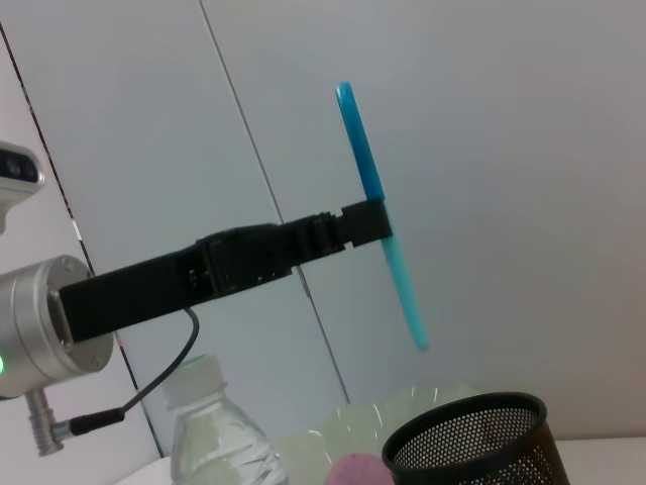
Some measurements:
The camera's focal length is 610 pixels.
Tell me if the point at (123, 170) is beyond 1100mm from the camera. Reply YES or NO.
NO

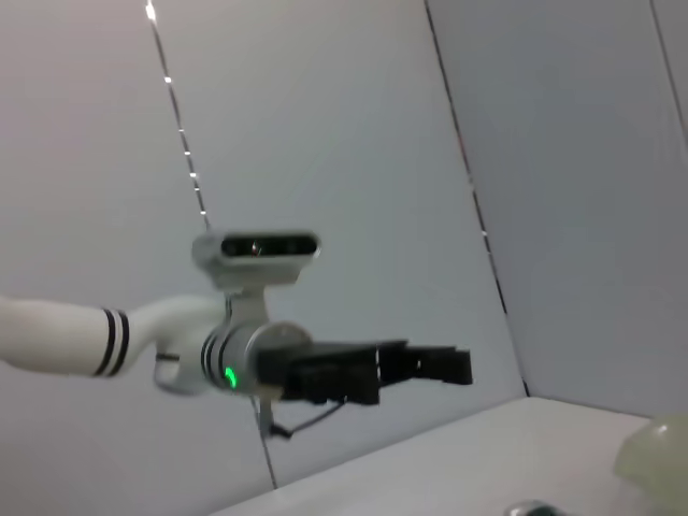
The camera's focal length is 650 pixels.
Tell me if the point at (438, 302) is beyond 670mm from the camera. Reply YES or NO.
YES

